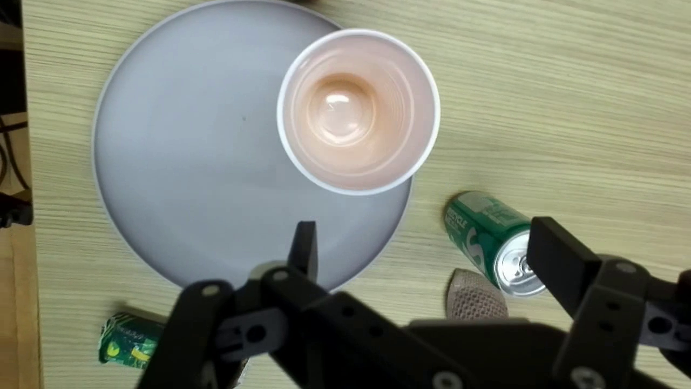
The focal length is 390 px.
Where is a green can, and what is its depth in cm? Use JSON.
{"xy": [480, 232], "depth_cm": 30.2}
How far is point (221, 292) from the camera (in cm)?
10.5
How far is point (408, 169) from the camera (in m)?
0.244
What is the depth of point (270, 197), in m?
0.351
